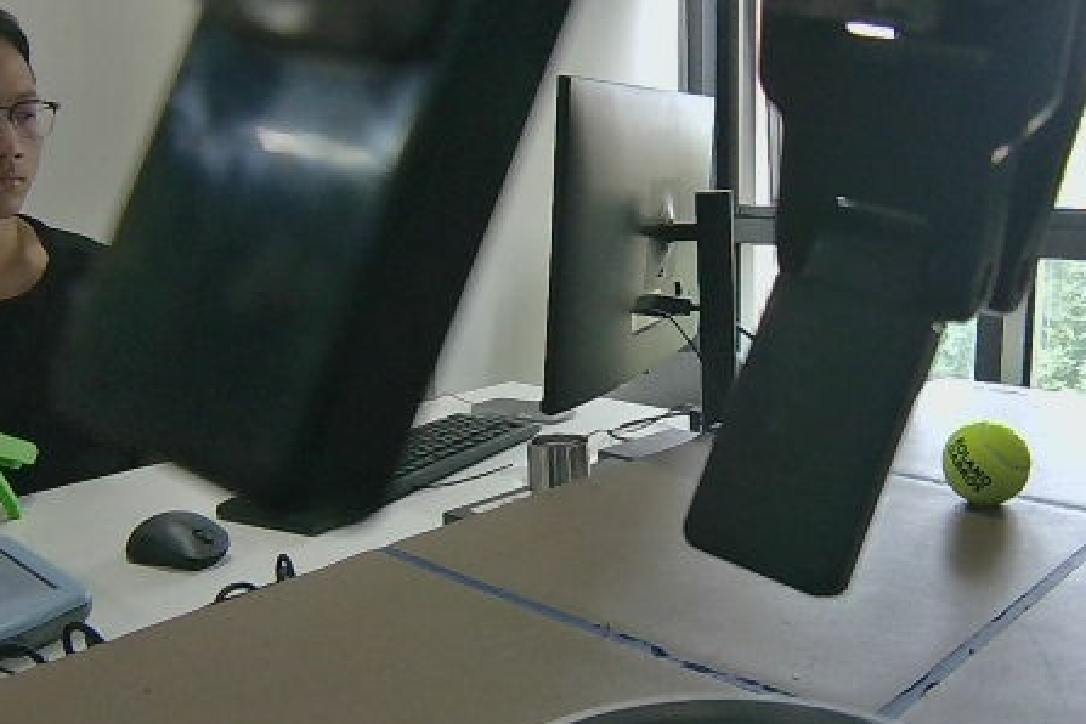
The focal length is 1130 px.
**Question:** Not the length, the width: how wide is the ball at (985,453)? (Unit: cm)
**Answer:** 6.6 cm

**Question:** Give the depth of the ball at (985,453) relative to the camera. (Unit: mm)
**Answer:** 874 mm

